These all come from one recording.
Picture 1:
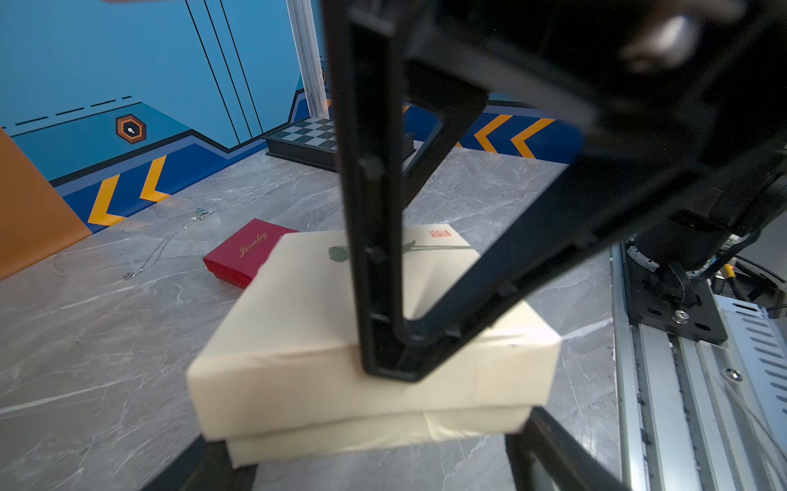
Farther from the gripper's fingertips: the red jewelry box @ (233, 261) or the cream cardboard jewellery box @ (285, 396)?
the red jewelry box
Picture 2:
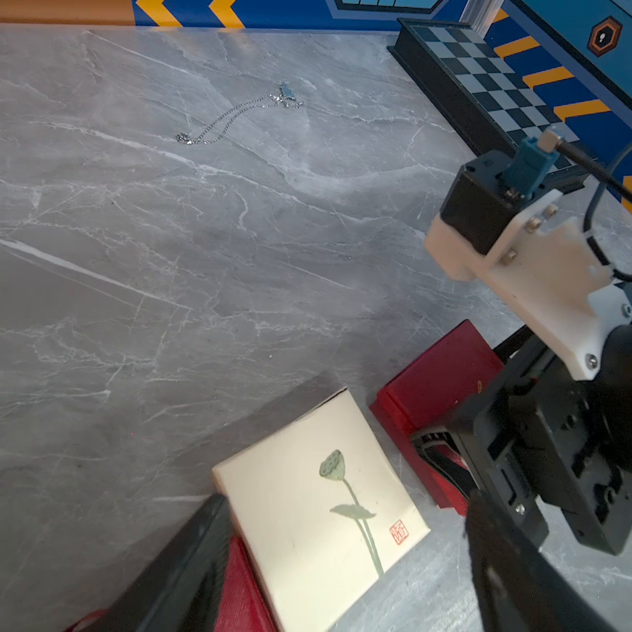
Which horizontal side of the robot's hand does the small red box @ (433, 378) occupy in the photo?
right
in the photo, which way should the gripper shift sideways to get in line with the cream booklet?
left
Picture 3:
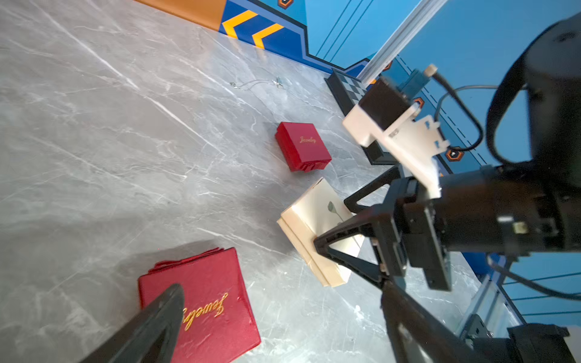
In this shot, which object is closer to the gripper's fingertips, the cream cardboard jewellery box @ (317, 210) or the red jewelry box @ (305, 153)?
the cream cardboard jewellery box
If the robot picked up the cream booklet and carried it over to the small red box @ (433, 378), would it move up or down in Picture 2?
up
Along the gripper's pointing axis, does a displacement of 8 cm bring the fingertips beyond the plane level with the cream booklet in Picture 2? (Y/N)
Y
